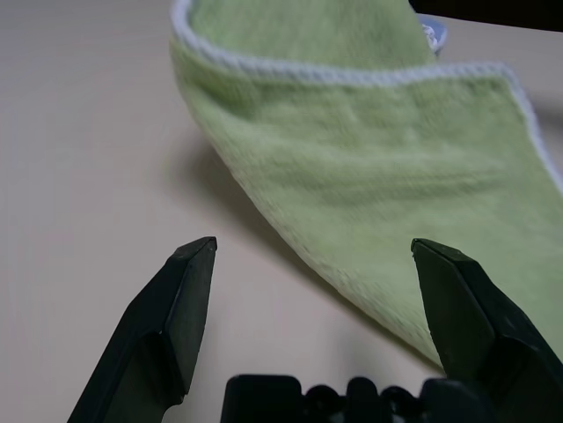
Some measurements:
(1) Say whether the spot at column 381, row 336 is located less than 9 inches from the camera that shot this. Reply YES or NO.
Solution: YES
(2) How far does the spot at column 294, row 297 lie from the point of view of this shot?
Solution: Depth: 6.9 inches.
(3) Looking at this photo, what's the depth of the spot at column 124, row 291?
Solution: The depth is 6.8 inches.
(4) please estimate depth for the spot at column 186, row 132
Solution: About 11.0 inches from the camera.
(5) camera to the spot at column 181, row 307 distance pls
Solution: 3.4 inches.
(6) Find the distance between the spot at column 339, row 229 and the camera.
Solution: It's 7.9 inches away.
(7) I need to know if the spot at column 414, row 307 is closer than 3 inches to the camera. Reply YES or NO.
Solution: NO
(8) Find the real distance, not the image one, between the spot at column 294, row 297 and the spot at column 124, row 291.
Solution: I'd say 3.4 inches.
